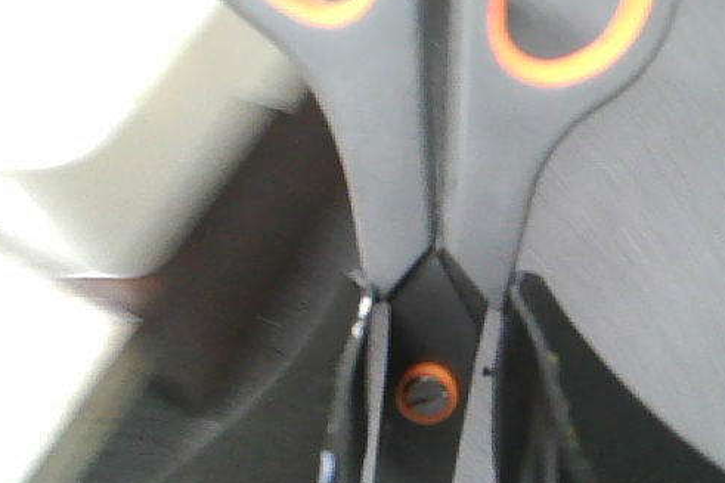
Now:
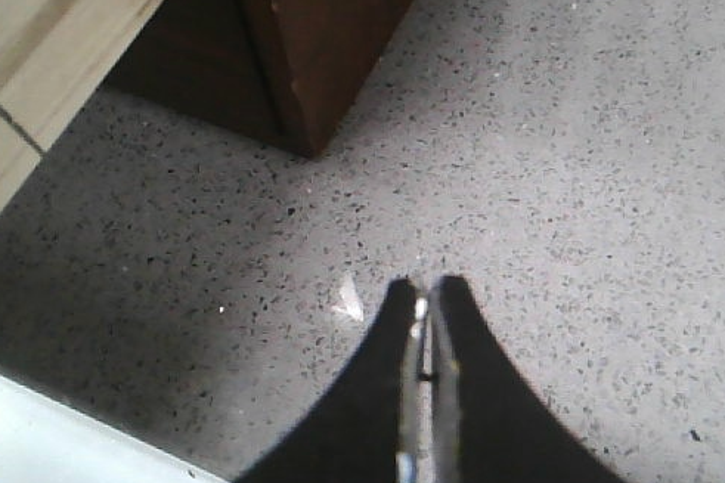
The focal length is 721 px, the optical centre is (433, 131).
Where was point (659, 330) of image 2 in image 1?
out of view
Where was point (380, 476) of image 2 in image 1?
on the gripper
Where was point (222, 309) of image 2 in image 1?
out of view
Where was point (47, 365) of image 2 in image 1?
out of view
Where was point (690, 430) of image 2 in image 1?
out of view
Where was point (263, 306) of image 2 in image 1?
out of view
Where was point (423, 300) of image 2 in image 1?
on the gripper
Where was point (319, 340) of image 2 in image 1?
out of view
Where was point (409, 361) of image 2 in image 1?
on the gripper
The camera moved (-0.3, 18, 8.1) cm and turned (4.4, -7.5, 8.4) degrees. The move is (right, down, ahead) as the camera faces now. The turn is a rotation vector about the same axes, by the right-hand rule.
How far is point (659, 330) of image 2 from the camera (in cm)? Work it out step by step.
In image 1: out of view, so can't triangulate
Estimated depth ≈ 25.8 cm
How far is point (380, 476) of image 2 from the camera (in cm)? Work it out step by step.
In image 1: it moves with the camera, so can't triangulate
Estimated depth ≈ 6.6 cm
